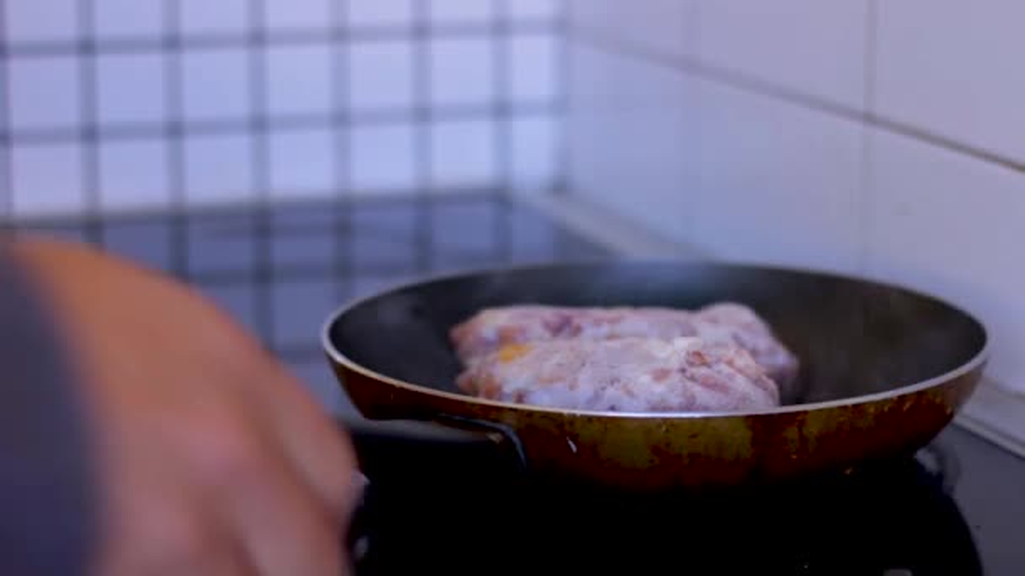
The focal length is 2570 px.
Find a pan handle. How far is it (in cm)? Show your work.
Position in the image: (422, 467)
Edge pixels: (363, 490), (515, 433)
Size in pixels = sqrt((515 - 363)^2 + (490 - 433)^2) = 162 px
True size ≈ 5.6 cm
Depth = focal length * true size / size in pixels = 2570 * 5.6 / 162 = 88.8 cm
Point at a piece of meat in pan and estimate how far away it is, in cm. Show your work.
Position in the image: (626, 325)
Edge pixels: (457, 325), (794, 356)
Size in pixels = sqrt((794 - 457)^2 + (356 - 325)^2) = 338 px
True size ≈ 13.5 cm
Depth = focal length * true size / size in pixels = 2570 * 13.5 / 338 = 102.6 cm
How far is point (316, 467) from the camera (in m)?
0.67
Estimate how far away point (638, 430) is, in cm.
88.1
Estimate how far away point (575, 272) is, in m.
1.13
